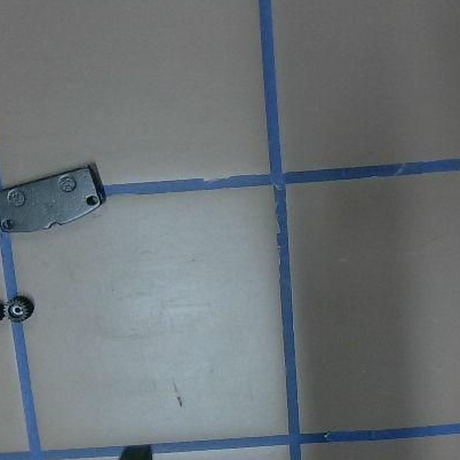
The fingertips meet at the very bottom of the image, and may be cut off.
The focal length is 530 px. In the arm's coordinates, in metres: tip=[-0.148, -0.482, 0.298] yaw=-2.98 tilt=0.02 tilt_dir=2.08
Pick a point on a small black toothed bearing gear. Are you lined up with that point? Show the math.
Small black toothed bearing gear: at (20, 308)
Spot straight below the gripper: (285, 284)
Offset right in the picture: about -0.231 m
Offset up in the picture: about -0.014 m
Picture right, in the arm's axes = (cos(yaw), sin(yaw)) = (cos(-2.98), sin(-2.98)) = (-0.987, -0.161)
Picture up, in the arm's axes = (-sin(yaw), cos(yaw)) = (0.161, -0.987)
Move = offset right * picture right + offset up * picture up = -0.231 * (-0.987, -0.161) + (-0.014) * (0.161, -0.987) = (0.226, 0.051) m
New position = tip + move = (-0.148, -0.482) + (0.226, 0.051) = (0.078, -0.431) m
Distance to move = sqrt(0.226^2 + 0.051^2) = 0.232 m
Lined up (within 0.02 m)? 0.232 >= 0.02, so no
